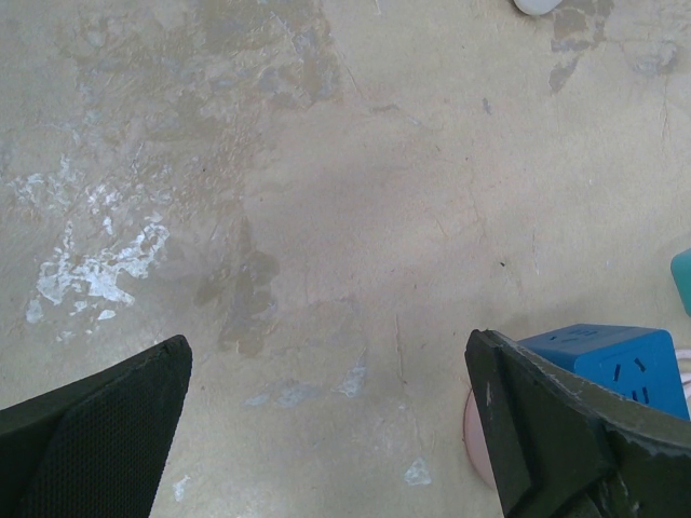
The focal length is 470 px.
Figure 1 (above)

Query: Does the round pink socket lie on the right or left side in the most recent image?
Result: right
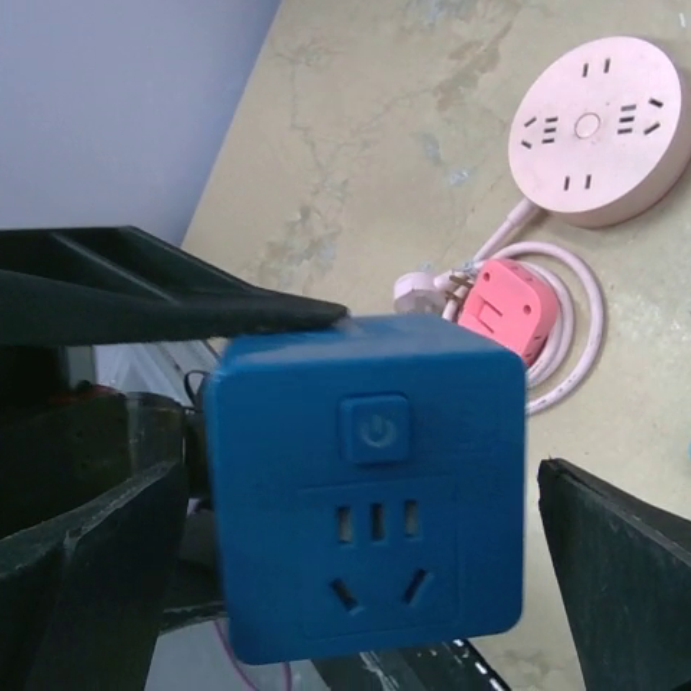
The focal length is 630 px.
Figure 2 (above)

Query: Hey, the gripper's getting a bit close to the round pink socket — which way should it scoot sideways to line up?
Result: right
